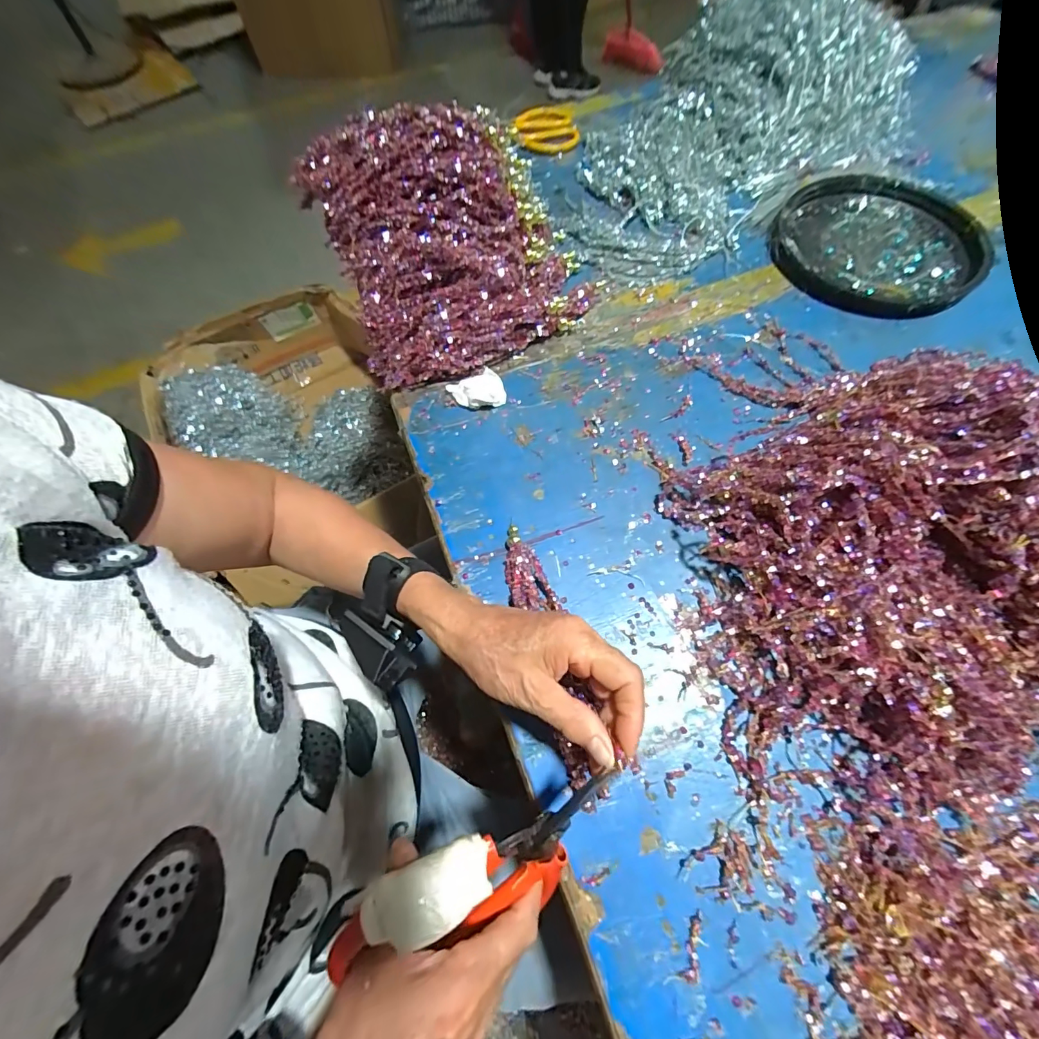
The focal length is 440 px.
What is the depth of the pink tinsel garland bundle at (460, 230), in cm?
42.4
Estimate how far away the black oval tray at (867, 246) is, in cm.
50.9
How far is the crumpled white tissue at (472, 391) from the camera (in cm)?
43.3
